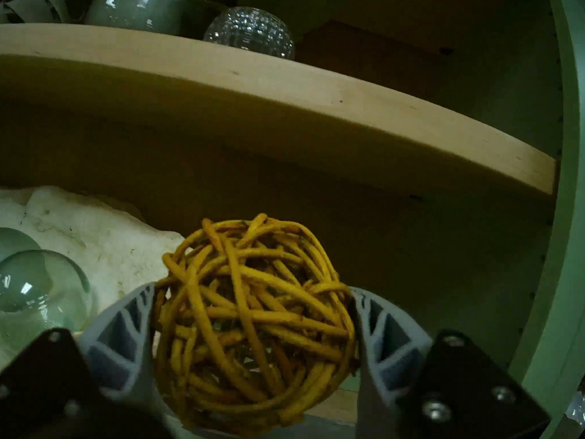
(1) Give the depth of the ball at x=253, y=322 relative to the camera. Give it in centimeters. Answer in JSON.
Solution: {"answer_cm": 8.2}
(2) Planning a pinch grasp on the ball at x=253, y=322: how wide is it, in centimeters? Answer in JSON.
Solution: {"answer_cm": 6.6}
